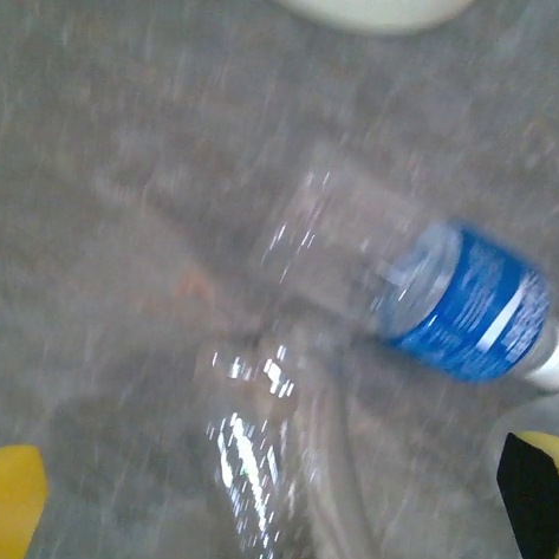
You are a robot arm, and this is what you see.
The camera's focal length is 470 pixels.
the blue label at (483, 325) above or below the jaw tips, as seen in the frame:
above
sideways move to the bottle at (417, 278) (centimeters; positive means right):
6
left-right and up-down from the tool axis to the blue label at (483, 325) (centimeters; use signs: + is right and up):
8, -2
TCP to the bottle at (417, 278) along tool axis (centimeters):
12
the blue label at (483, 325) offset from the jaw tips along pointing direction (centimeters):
9
